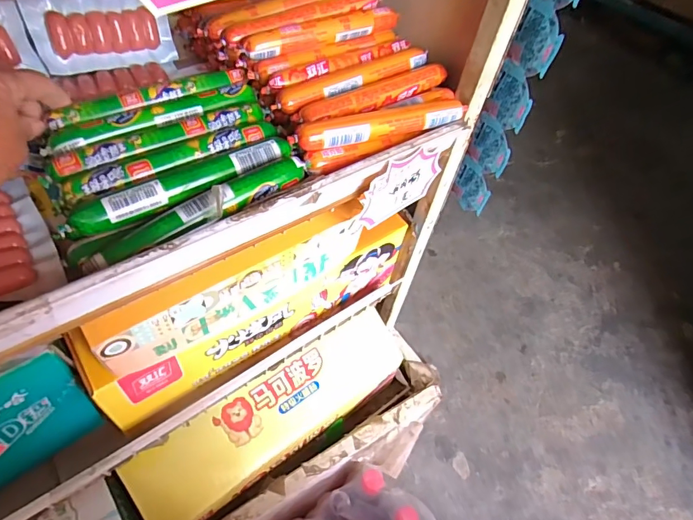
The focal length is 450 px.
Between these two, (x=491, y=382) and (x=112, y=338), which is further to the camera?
(x=491, y=382)

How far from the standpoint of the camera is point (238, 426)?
0.522 meters

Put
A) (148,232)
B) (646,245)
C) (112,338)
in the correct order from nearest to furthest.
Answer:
(148,232) → (112,338) → (646,245)

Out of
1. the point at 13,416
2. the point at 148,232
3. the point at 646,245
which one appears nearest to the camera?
the point at 148,232

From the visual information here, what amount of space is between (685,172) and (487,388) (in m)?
1.175

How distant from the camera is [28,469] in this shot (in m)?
0.417

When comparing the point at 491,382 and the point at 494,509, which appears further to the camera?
the point at 491,382

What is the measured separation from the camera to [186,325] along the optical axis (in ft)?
1.198

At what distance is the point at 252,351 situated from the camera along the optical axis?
480 millimetres

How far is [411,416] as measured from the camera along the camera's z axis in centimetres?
61.9

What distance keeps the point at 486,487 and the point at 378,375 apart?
0.422 metres

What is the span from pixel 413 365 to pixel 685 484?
71.2cm

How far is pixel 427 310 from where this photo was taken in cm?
107.9

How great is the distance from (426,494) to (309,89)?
30.34 inches

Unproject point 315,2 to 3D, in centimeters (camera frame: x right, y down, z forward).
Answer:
(-2.8, -23.5, 40.6)

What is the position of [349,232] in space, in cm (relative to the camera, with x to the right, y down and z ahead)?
(0.3, -2.7, 42.9)

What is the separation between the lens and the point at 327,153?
341mm

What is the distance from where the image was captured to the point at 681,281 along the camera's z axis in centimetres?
116.2

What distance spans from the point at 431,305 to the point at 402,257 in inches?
22.25

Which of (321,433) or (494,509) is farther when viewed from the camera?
(494,509)

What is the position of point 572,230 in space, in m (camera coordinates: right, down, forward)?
(0.650, -0.085, 1.281)

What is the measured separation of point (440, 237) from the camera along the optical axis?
1238 millimetres

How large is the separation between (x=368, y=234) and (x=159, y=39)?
0.289 metres
